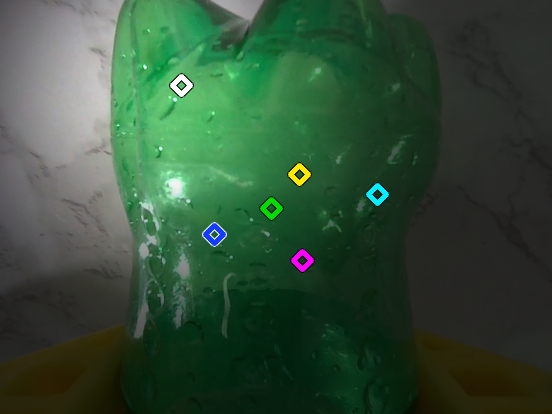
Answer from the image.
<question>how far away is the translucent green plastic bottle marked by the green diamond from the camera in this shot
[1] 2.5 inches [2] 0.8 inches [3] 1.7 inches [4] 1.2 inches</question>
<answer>1</answer>
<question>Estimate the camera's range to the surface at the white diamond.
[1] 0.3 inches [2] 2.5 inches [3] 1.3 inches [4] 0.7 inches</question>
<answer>2</answer>
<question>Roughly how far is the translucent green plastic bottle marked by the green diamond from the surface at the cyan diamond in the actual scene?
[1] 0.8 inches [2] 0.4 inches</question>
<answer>1</answer>
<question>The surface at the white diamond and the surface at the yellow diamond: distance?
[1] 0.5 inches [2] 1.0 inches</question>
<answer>2</answer>
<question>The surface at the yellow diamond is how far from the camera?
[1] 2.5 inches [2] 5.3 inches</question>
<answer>1</answer>
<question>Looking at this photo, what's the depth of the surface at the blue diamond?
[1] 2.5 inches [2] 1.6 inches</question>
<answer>1</answer>
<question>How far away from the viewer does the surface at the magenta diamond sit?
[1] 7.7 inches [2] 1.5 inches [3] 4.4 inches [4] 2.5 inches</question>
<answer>4</answer>
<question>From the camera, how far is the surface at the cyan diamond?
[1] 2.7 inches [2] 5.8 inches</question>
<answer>1</answer>
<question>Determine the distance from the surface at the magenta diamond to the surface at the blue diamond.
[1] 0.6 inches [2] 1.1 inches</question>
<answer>1</answer>
